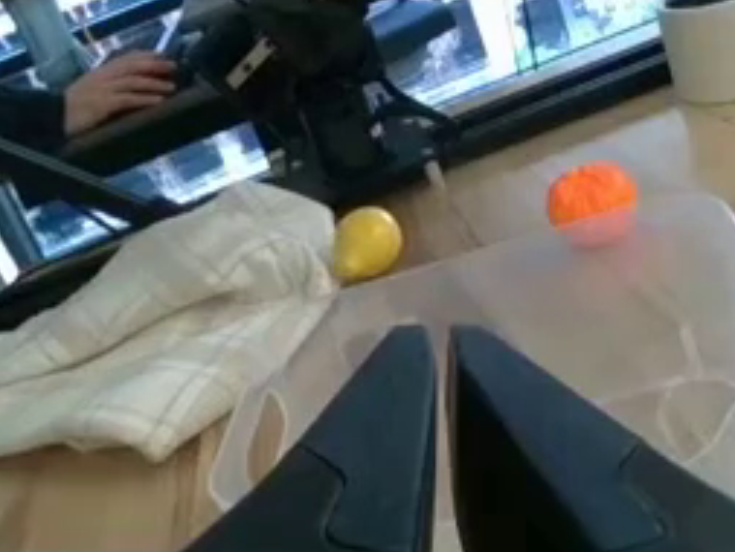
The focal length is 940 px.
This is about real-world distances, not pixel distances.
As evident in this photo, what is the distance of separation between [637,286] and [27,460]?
0.363 m

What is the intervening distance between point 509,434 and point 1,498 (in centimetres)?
51.6

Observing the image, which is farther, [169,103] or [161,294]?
[169,103]

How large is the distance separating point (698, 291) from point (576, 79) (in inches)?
14.46

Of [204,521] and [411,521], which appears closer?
[411,521]

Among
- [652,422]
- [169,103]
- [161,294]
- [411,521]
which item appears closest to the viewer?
[411,521]

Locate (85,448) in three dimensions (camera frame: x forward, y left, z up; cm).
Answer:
(52.8, 15.7, -9.5)

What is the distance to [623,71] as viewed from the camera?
76.6 centimetres

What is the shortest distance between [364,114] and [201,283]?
8.11 inches

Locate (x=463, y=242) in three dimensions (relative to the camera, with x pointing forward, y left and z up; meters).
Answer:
(0.622, -0.062, 0.023)

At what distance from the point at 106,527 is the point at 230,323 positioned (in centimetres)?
15.5

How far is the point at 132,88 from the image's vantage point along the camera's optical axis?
3.832 feet

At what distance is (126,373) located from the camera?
559 mm

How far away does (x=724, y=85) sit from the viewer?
676mm

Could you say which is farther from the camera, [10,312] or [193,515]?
[10,312]

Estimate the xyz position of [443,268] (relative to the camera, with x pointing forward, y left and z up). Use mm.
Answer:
(595, -47, 5)

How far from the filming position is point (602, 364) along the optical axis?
44.8cm

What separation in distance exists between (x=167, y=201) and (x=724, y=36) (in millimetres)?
454

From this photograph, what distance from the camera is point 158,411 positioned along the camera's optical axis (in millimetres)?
506

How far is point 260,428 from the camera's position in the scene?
0.502m

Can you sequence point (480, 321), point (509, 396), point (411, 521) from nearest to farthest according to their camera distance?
point (411, 521), point (509, 396), point (480, 321)

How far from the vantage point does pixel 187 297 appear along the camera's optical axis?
0.628m

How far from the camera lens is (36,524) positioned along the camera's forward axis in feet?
1.624
